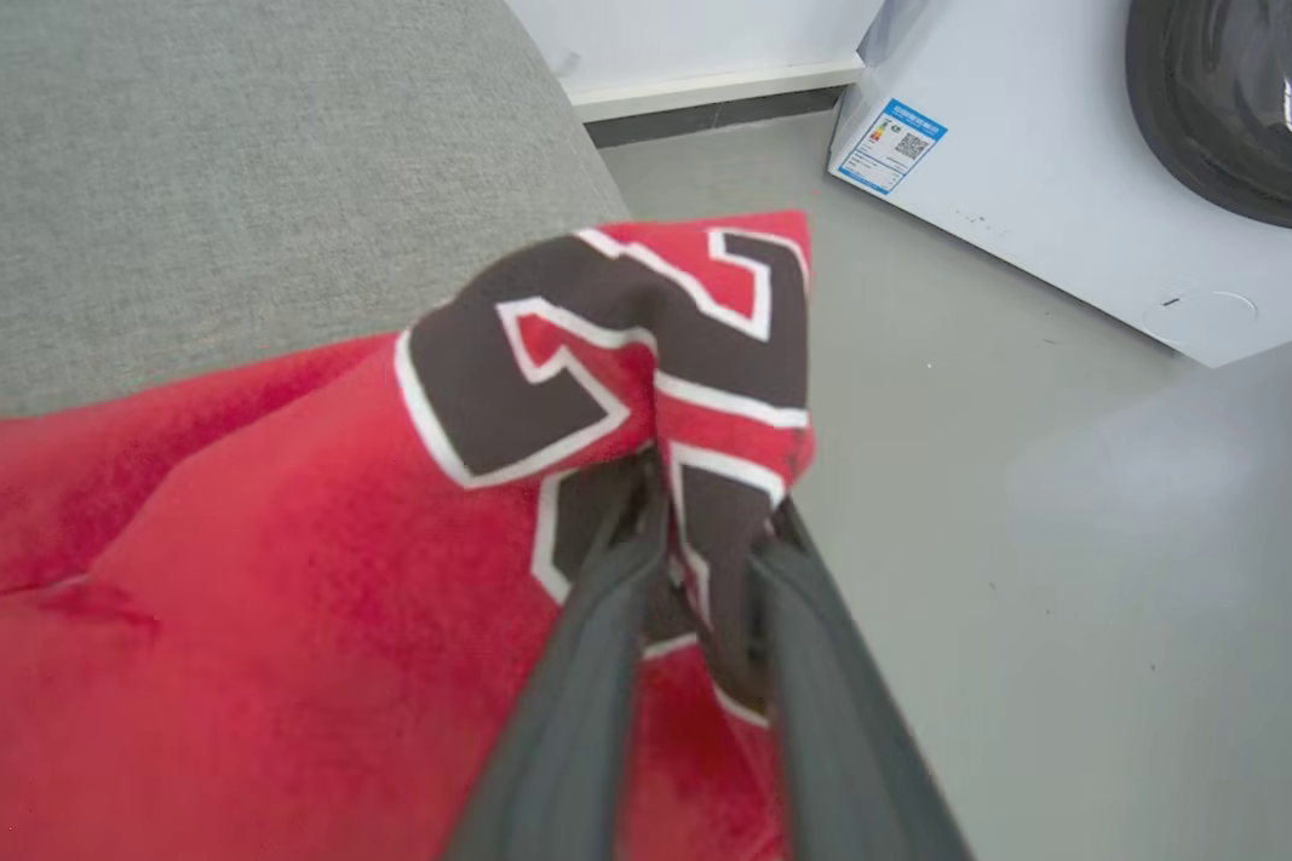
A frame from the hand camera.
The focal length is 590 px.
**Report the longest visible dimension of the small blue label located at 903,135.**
0.114 m

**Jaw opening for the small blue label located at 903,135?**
0.078 m

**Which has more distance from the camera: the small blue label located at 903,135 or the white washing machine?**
the small blue label

